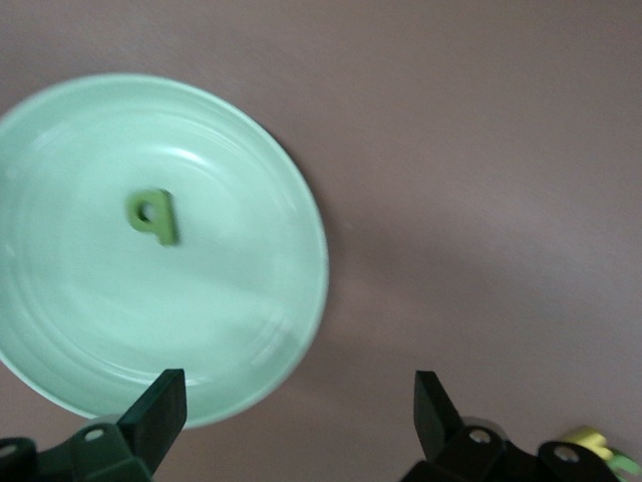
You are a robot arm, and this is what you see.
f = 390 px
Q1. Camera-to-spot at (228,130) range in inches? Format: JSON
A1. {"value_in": 8.3}

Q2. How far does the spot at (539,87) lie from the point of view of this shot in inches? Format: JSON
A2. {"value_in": 8.9}

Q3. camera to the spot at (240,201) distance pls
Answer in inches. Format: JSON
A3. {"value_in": 8.9}

